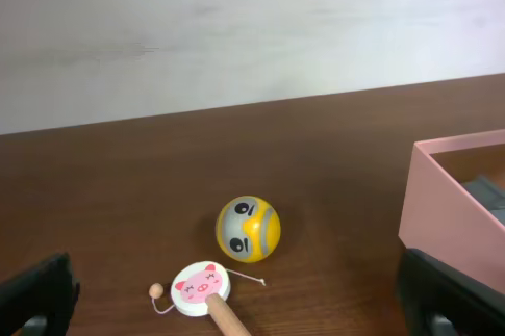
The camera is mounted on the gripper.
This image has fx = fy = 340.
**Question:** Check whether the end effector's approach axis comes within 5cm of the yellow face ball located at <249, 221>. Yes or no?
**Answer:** no

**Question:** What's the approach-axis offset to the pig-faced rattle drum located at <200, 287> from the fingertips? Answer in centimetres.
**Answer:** 13.1

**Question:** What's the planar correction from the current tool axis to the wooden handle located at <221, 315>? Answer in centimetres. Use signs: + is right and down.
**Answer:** (-1.4, 15.3)

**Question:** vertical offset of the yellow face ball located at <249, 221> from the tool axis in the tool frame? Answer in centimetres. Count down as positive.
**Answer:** 10.5

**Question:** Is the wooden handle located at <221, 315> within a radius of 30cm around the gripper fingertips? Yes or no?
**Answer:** yes

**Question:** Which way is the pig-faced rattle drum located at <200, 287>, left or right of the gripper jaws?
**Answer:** left

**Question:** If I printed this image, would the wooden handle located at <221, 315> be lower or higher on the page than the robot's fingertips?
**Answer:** lower

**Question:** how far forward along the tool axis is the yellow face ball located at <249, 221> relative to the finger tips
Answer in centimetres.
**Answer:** 15.6

